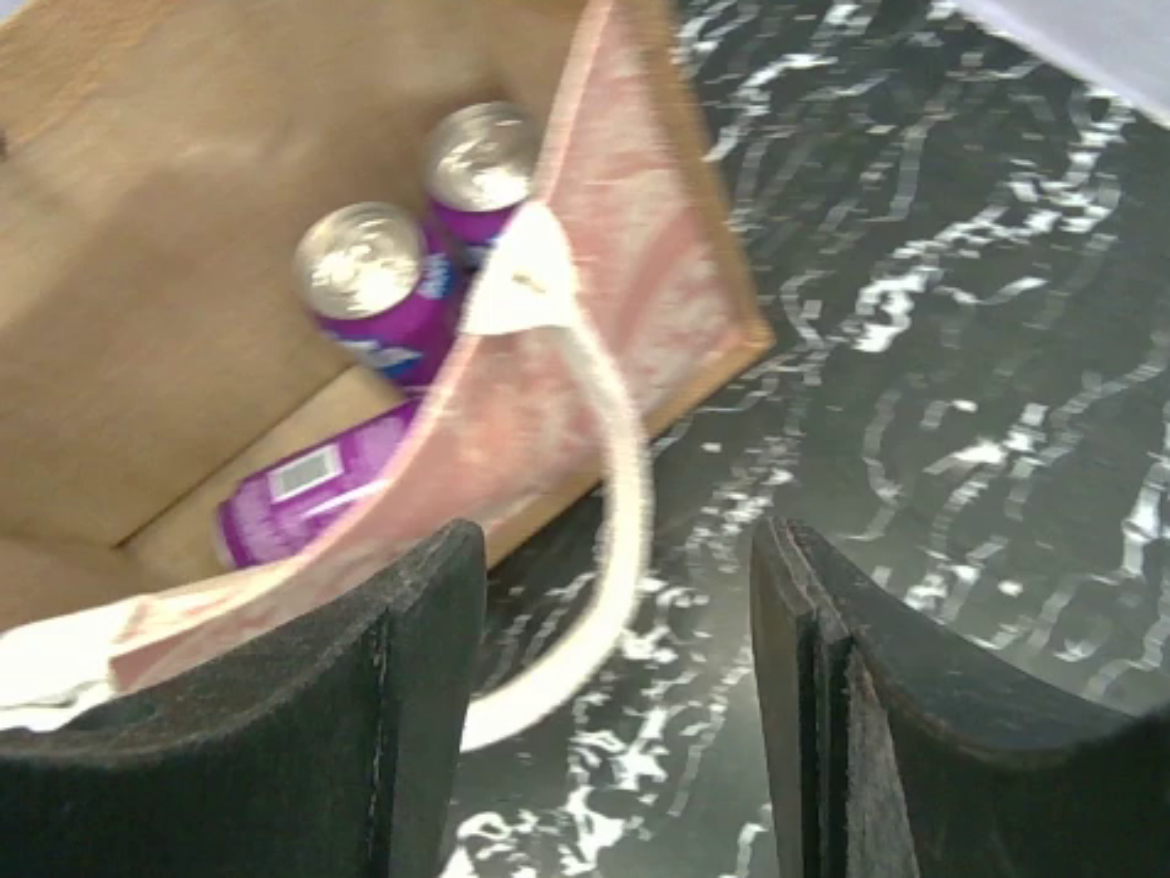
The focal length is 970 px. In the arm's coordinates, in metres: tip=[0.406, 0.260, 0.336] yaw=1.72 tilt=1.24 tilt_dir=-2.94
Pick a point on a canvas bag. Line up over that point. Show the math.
Canvas bag: pixel (104, 350)
Where the gripper would land: (730, 704)
Error right in the picture ≈ -0.240 m
Error up in the picture ≈ 0.129 m
Picture right, in the arm's axes = (cos(yaw), sin(yaw)) = (cos(1.72), sin(1.72)) = (-0.149, 0.989)
Picture up, in the arm's axes = (-sin(yaw), cos(yaw)) = (-0.989, -0.149)
Move = error right * picture right + error up * picture up = -0.240 * (-0.149, 0.989) + 0.129 * (-0.989, -0.149) = (-0.092, -0.257) m
New position = tip + move = (0.406, 0.260) + (-0.092, -0.257) = (0.314, 0.003) m
Distance to move = sqrt((-0.092)^2 + (-0.257)^2) = 0.273 m
Lined up to begin with (within 0.02 m)? 0.273 >= 0.02, so no
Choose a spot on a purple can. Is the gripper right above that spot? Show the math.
Purple can: pixel (288, 502)
Where the gripper would land: (730, 704)
Error right in the picture ≈ -0.190 m
Error up in the picture ≈ 0.083 m
Picture right, in the arm's axes = (cos(yaw), sin(yaw)) = (cos(1.72), sin(1.72)) = (-0.149, 0.989)
Picture up, in the arm's axes = (-sin(yaw), cos(yaw)) = (-0.989, -0.149)
Move = error right * picture right + error up * picture up = -0.190 * (-0.149, 0.989) + 0.083 * (-0.989, -0.149) = (-0.054, -0.200) m
New position = tip + move = (0.406, 0.260) + (-0.054, -0.200) = (0.352, 0.060) m
Distance to move = sqrt((-0.054)^2 + (-0.200)^2) = 0.207 m
Lined up (within 0.02 m)? 0.207 >= 0.02, so no
